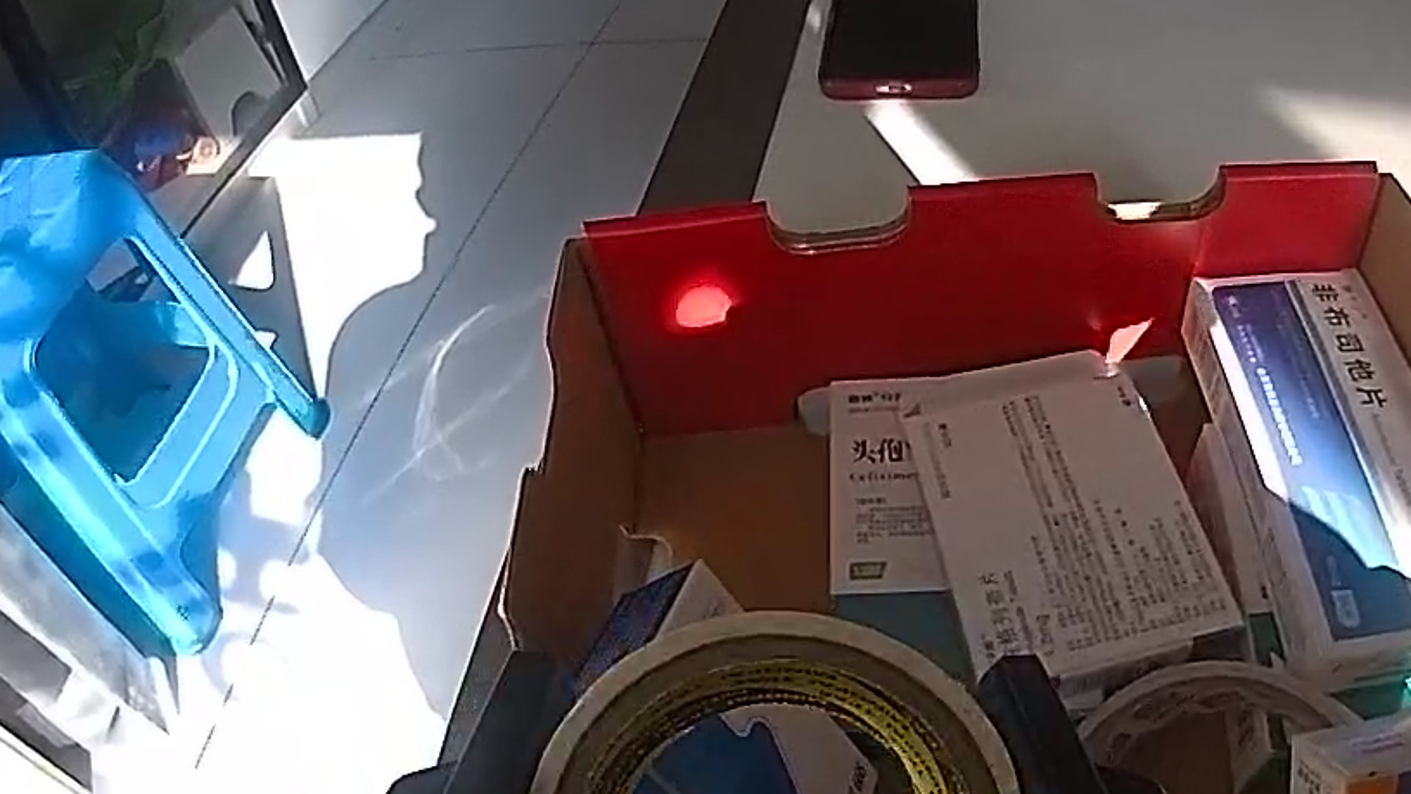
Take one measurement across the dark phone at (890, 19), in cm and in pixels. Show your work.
Actual size ~ 6.7 cm
Endpoints: (825, 19), (979, 19)
Size in pixels = 979 - 825 = 154 px
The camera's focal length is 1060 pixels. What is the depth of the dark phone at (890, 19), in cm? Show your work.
Distance = focal length * actual size / size in pixels = 1060 * 6.7 / 154 = 46.1 cm
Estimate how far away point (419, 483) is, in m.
1.042
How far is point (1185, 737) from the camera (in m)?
0.248
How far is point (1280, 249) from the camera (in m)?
0.285
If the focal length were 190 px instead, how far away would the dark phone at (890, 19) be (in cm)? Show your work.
Distance = focal length * actual size / size in pixels = 190 * 6.7 / 154 = 8.3 cm
